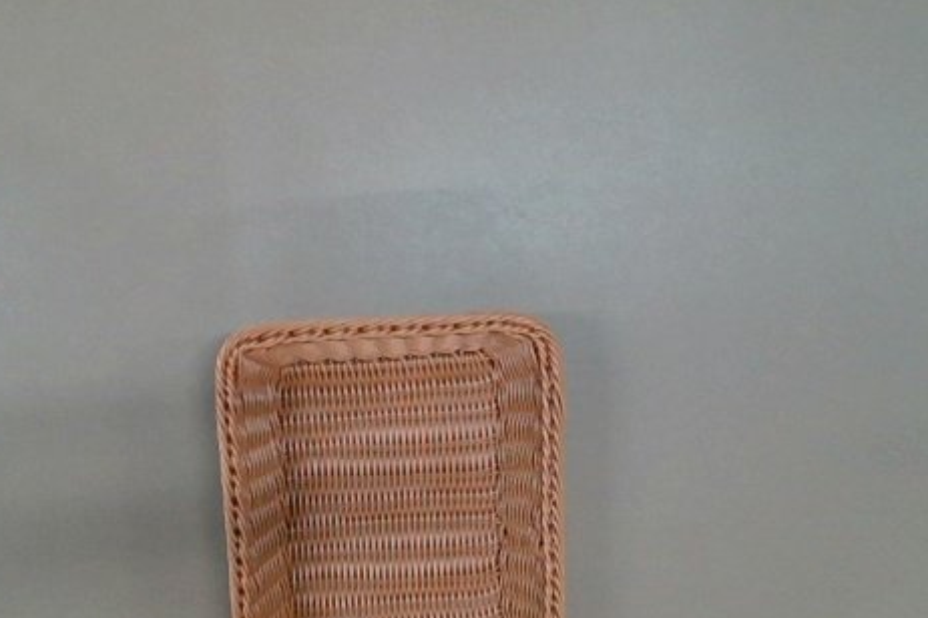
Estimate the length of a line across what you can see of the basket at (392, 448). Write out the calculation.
Real size ≈ 24.0 cm
Opposite edges: (230, 550), (561, 535)
Apparent size = √((561 - 230)² + (550 - 535)²) = 331 px
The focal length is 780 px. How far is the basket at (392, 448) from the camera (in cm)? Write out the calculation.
Depth = focal length · real size / apparent size = 780 · 24.0 / 331 = 56.6 cm
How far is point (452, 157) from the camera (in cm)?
58.7
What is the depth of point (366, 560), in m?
0.622
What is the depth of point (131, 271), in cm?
59.6
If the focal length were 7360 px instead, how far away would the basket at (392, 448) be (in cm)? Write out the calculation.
Depth = focal length · real size / apparent size = 7360 · 24.0 / 331 = 533.7 cm
